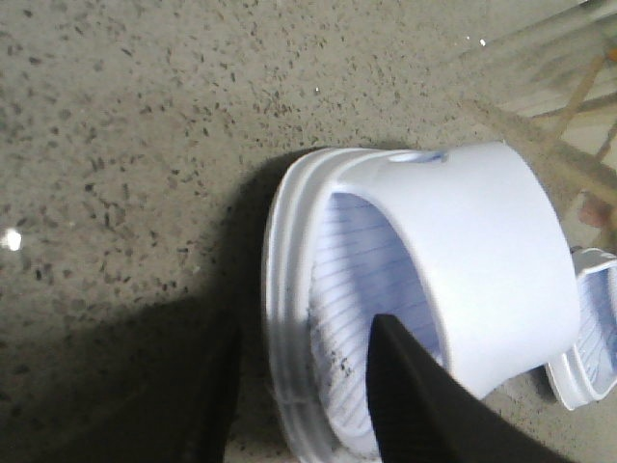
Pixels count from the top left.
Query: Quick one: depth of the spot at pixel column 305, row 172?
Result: 0.149 meters.
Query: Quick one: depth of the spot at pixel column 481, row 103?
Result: 0.327 meters.
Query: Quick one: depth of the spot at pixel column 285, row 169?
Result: 0.167 meters.
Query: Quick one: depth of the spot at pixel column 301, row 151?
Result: 0.175 meters.
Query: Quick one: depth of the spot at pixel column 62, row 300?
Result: 0.105 meters.
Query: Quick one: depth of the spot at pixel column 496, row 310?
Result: 0.158 meters.
